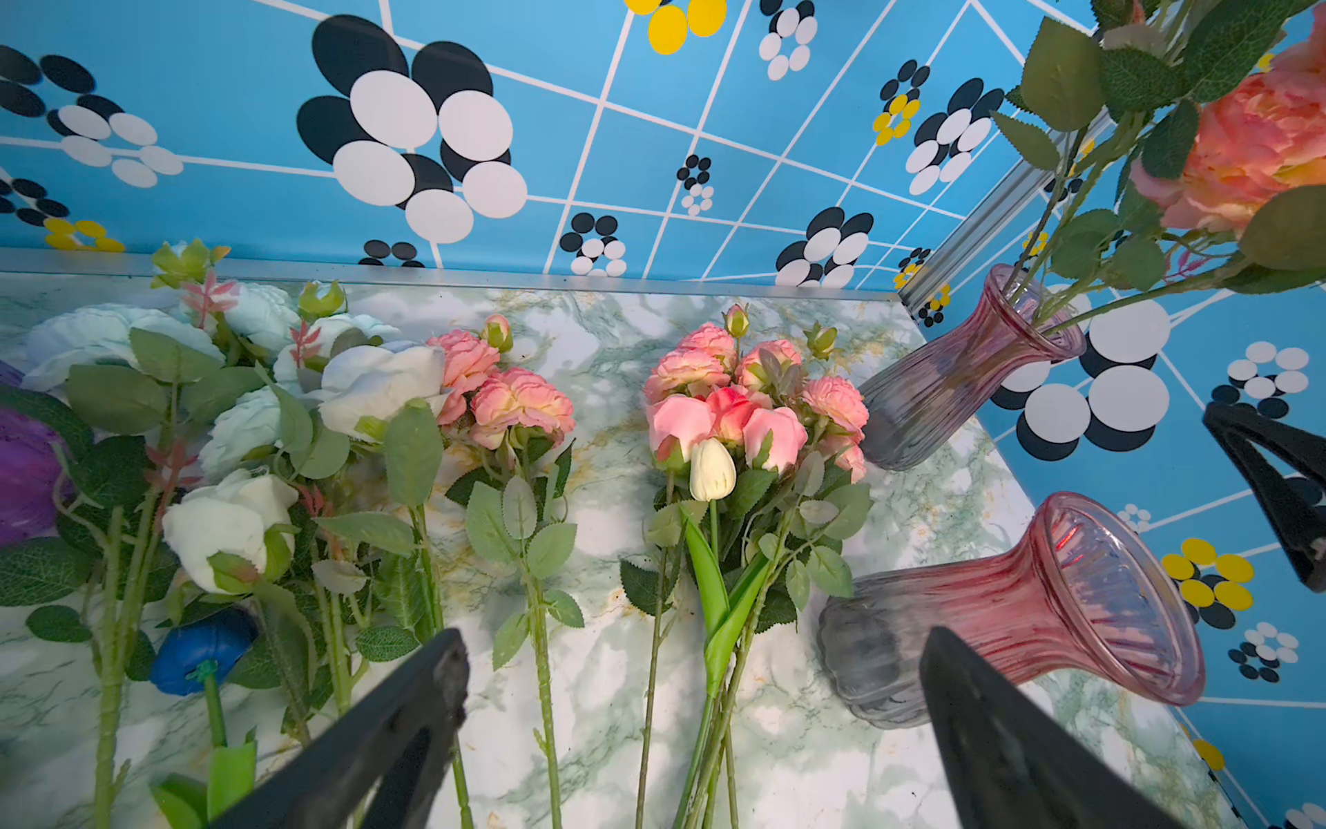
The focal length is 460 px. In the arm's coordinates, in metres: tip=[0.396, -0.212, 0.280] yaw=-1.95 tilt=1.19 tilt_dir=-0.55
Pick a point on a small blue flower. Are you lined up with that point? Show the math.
Small blue flower: at (206, 645)
Where the gripper would land if lowered vertically: (516, 748)
Error right in the picture ~ -0.164 m
Error up in the picture ~ 0.036 m
Picture right, in the arm's axes = (cos(yaw), sin(yaw)) = (cos(-1.95), sin(-1.95)) = (-0.370, -0.929)
Picture up, in the arm's axes = (-sin(yaw), cos(yaw)) = (0.929, -0.370)
Move = error right * picture right + error up * picture up = -0.164 * (-0.370, -0.929) + 0.036 * (0.929, -0.370) = (0.094, 0.139) m
Target = tip + move = (0.396, -0.212) + (0.094, 0.139) = (0.490, -0.073) m
Length of the move = sqrt(0.094**2 + 0.139**2) = 0.168 m
Lined up (within 0.02 m)? 0.168 >= 0.02, so no
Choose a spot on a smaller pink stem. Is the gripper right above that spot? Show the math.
Smaller pink stem: at (503, 395)
Where the gripper would land if lowered vertically: (516, 748)
Error right in the picture ~ -0.060 m
Error up in the picture ~ 0.194 m
Picture right, in the arm's axes = (cos(yaw), sin(yaw)) = (cos(-1.95), sin(-1.95)) = (-0.370, -0.929)
Picture up, in the arm's axes = (-sin(yaw), cos(yaw)) = (0.929, -0.370)
Move = error right * picture right + error up * picture up = -0.060 * (-0.370, -0.929) + 0.194 * (0.929, -0.370) = (0.202, -0.016) m
Target = tip + move = (0.396, -0.212) + (0.202, -0.016) = (0.598, -0.228) m
Length of the move = sqrt(0.202**2 + (-0.016)**2) = 0.203 m
Lined up (within 0.02 m)? 0.203 >= 0.02, so no
